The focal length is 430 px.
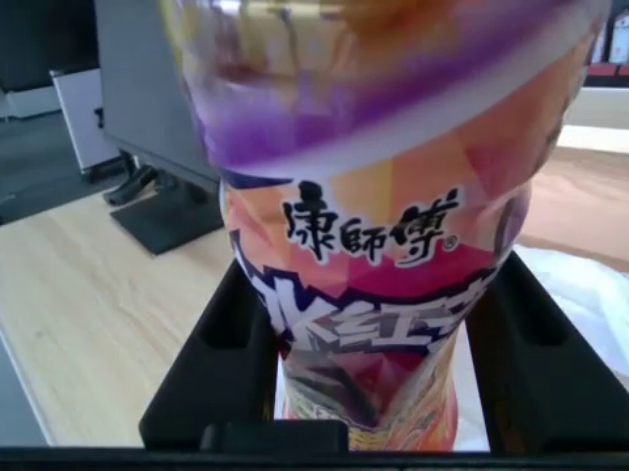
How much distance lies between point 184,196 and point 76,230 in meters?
0.181

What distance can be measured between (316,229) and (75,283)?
0.607 meters

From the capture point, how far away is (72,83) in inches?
42.39

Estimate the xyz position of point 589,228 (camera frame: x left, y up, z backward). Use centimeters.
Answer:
(-30.0, 0.8, -44.7)

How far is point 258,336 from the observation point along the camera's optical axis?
3.36 inches

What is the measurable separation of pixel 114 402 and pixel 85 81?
96.9cm

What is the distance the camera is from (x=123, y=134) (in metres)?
0.735

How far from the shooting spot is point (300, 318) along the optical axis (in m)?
0.079

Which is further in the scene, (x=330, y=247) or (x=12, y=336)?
(x=12, y=336)

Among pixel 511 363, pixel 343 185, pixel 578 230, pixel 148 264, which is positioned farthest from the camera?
pixel 148 264

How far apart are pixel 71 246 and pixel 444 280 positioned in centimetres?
73.5

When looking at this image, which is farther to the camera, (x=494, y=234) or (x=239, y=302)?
(x=239, y=302)

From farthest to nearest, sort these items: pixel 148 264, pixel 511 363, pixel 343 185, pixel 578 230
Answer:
pixel 148 264 → pixel 578 230 → pixel 511 363 → pixel 343 185

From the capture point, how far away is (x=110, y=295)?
1.753ft

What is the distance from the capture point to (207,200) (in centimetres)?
72.5

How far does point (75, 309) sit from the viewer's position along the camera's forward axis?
0.523m

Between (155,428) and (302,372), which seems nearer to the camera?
(155,428)

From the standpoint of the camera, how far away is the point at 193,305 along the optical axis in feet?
1.584

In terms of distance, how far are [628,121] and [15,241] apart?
2.865 feet

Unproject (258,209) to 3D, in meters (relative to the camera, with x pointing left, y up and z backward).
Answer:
(0.008, 0.004, -0.065)

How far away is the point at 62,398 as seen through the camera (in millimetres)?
395

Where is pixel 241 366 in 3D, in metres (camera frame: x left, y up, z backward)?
(0.013, -0.024, -0.078)
